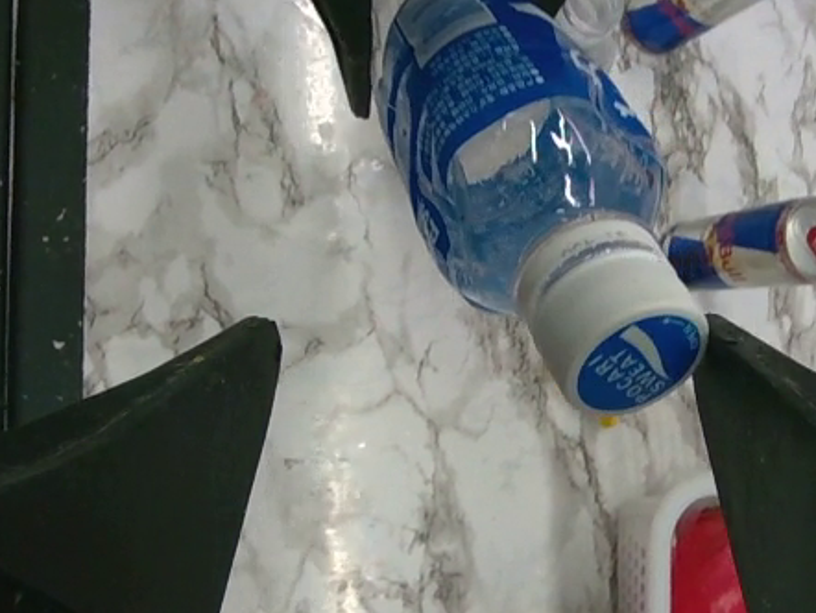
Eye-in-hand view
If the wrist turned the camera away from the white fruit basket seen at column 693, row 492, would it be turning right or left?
left
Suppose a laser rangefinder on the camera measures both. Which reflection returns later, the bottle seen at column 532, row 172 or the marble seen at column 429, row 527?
the marble
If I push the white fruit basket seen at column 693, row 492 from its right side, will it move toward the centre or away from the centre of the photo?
toward the centre
